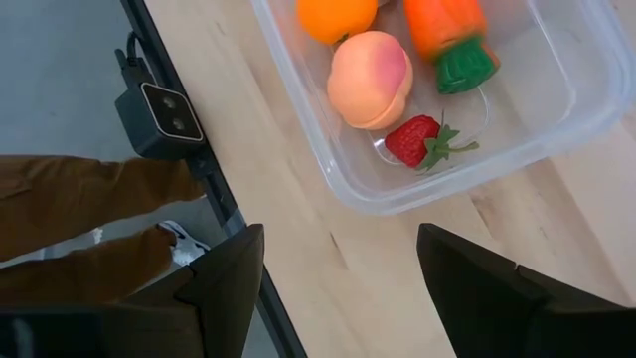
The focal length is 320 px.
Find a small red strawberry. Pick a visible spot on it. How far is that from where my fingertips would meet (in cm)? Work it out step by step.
Where the fingertips would meet: pixel (347, 235), depth: about 10.9 cm
Small red strawberry: pixel (415, 142), depth: about 19.0 cm
Forward = object depth - fingertip depth = 19.0 - 10.9 = 8.1 cm
Right of the fingertips: about 4.9 cm
Down from the fingertips: about -4.1 cm
Distance = sqrt(forward^2 + right^2 + down^2) = sqrt(8.1^2 + 4.9^2 + (-4.1)^2) = 10.3 cm
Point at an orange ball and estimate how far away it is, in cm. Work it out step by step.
Pixel: (334, 19)
Edges: (300, 22), (372, 22)
Apparent size = 372 - 300 = 72 px
Physical size: about 4.5 cm
Distance = focal length * physical size / apparent size = 320 * 4.5 / 72 = 20.0 cm
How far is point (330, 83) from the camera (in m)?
0.193
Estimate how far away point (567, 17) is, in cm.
19.4
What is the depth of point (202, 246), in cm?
100.9
